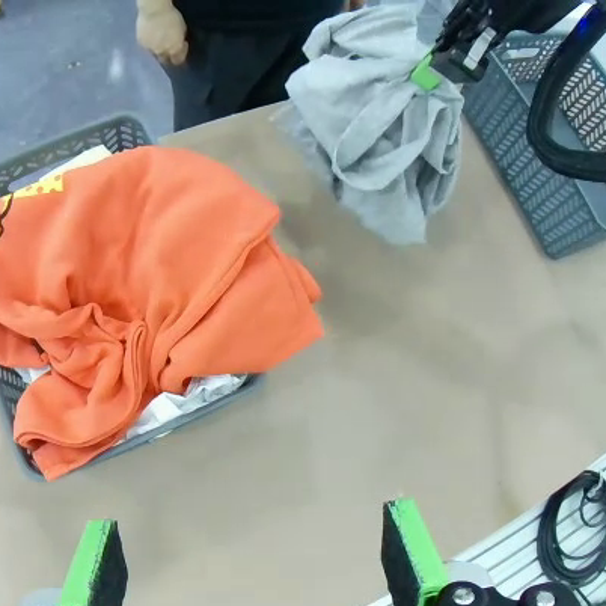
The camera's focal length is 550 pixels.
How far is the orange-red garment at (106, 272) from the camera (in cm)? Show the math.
Physical size ≈ 22.5 cm
Endpoints: (54, 173), (182, 414)
Size in pixels = √((182 - 54)² + (414 - 173)²) = 273 px
Distance = focal length · physical size / size in pixels = 550 · 22.5 / 273 = 45.3 cm
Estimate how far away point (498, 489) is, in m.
0.575
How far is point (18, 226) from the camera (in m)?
0.419
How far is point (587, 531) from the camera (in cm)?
71.0
